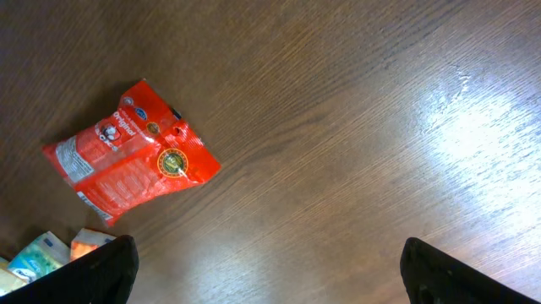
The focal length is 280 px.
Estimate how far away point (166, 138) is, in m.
0.26
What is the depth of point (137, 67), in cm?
25.8
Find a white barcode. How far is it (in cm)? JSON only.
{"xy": [104, 214], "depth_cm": 29.2}
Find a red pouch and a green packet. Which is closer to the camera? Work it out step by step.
Red pouch: at (138, 157), depth ≈ 25.4 cm
Green packet: at (44, 256), depth ≈ 33.5 cm
Comparison: 25.4 < 33.5
Closer to the camera: red pouch
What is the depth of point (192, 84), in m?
0.26
